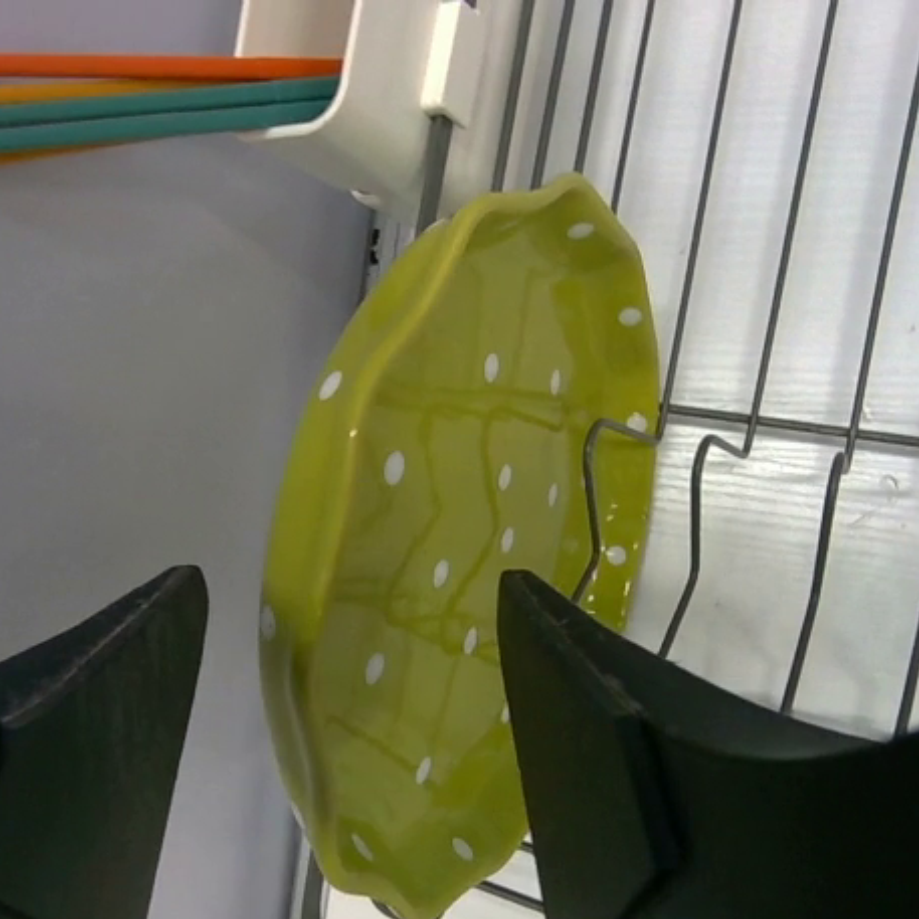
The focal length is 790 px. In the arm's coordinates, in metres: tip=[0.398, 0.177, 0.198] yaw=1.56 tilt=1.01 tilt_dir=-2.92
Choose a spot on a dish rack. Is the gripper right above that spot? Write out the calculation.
Dish rack: pixel (805, 161)
Spot straight below the gripper: (350, 584)
Error right in the image ≈ 0.108 m
Error up in the image ≈ 0.148 m
Image right, in the arm's axes = (cos(yaw), sin(yaw)) = (cos(1.56), sin(1.56)) = (0.011, 1.000)
Image up, in the arm's axes = (-sin(yaw), cos(yaw)) = (-1.000, 0.011)
Move = error right × image right + error up × image up = 0.108 × (0.011, 1.000) + 0.148 × (-1.000, 0.011) = (-0.147, 0.110) m
New position = tip + move = (0.398, 0.177) + (-0.147, 0.110) = (0.251, 0.287) m
Length of the move = √((-0.147)² + 0.110²) = 0.184 m
Lined up (within 0.02 m)? 0.184 ≥ 0.02, so no
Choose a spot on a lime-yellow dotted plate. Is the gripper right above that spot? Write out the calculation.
Lime-yellow dotted plate: pixel (501, 336)
Spot straight below the gripper: (350, 584)
Error right in the image ≈ 0.017 m
Error up in the image ≈ 0.062 m
Image right, in the arm's axes = (cos(yaw), sin(yaw)) = (cos(1.56), sin(1.56)) = (0.011, 1.000)
Image up, in the arm's axes = (-sin(yaw), cos(yaw)) = (-1.000, 0.011)
Move = error right × image right + error up × image up = 0.017 × (0.011, 1.000) + 0.062 × (-1.000, 0.011) = (-0.062, 0.018) m
New position = tip + move = (0.398, 0.177) + (-0.062, 0.018) = (0.336, 0.195) m
Length of the move = √((-0.062)² + 0.018²) = 0.065 m
Lined up (within 0.02 m)? 0.065 ≥ 0.02, so no
